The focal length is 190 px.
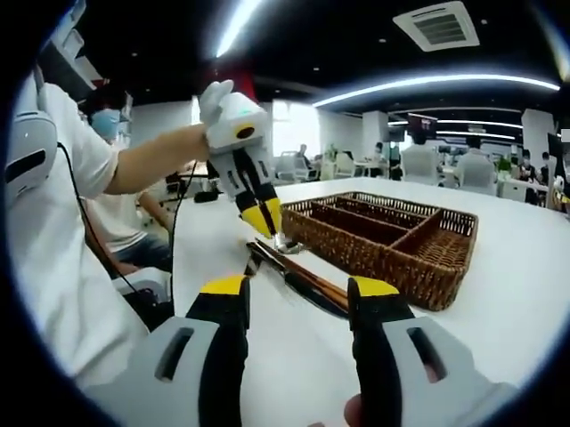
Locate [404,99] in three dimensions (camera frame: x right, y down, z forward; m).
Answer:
(2.754, -2.560, 3.660)

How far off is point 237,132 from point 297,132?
178.76 inches

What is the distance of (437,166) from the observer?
1612 mm

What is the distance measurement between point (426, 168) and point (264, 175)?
207.5cm

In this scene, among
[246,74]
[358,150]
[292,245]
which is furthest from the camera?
[358,150]

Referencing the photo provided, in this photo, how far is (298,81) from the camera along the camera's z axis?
11.280 ft

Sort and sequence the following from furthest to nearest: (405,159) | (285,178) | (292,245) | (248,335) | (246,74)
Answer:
(285,178) → (405,159) → (246,74) → (292,245) → (248,335)

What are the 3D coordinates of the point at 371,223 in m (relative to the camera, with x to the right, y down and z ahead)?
(0.125, 0.038, 0.290)

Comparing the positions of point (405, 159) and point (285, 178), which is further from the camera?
point (285, 178)

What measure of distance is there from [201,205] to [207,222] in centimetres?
24.0

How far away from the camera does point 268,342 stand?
0.419 ft

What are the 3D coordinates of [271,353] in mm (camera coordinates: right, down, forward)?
(-20, 126, 116)

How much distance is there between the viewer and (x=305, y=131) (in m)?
4.528

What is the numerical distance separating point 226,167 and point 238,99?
8.8cm

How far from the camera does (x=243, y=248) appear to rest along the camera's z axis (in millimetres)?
313

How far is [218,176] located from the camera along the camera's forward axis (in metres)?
0.231

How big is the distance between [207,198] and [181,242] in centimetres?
38.4

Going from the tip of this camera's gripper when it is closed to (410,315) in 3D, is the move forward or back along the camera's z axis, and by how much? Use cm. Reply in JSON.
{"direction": "back", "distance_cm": 7.1}

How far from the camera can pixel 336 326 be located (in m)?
0.145

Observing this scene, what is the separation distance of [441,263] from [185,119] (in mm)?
4324

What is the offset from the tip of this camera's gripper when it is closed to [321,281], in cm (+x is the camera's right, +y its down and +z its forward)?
(2.0, 4.1, 8.1)

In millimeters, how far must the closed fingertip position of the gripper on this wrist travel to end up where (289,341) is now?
68

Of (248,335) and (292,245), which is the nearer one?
(248,335)

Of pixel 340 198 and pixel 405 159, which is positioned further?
pixel 405 159

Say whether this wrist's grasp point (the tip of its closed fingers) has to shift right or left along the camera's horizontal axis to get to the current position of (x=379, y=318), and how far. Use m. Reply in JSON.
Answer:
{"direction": "right", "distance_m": 0.023}

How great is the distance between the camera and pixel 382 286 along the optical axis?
0.084 meters

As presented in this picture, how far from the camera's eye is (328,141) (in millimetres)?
4881
